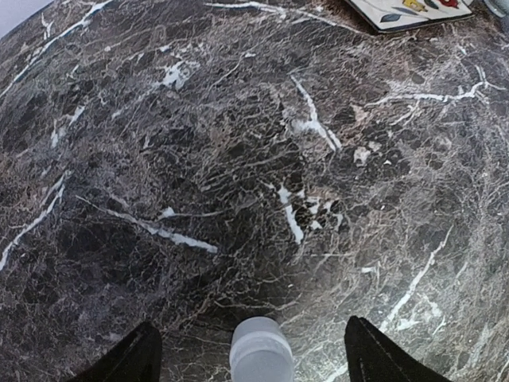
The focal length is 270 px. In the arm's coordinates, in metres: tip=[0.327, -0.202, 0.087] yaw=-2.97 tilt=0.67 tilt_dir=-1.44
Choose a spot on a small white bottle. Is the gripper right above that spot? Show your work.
Small white bottle: at (260, 353)
Where the gripper would land: (250, 305)
Error right in the image ≈ 0.003 m
Error up in the image ≈ -0.014 m
Image right, in the arm's axes = (cos(yaw), sin(yaw)) = (cos(-2.97), sin(-2.97)) = (-0.985, -0.171)
Image up, in the arm's axes = (-sin(yaw), cos(yaw)) = (0.171, -0.985)
Move = error right · image right + error up · image up = 0.003 · (-0.985, -0.171) + (-0.014) · (0.171, -0.985) = (-0.005, 0.013) m
New position = tip + move = (0.327, -0.202) + (-0.005, 0.013) = (0.322, -0.189) m
Length of the move = √((-0.005)² + 0.013²) = 0.014 m
Lined up (within 0.02 m)? 0.014 < 0.02, so yes
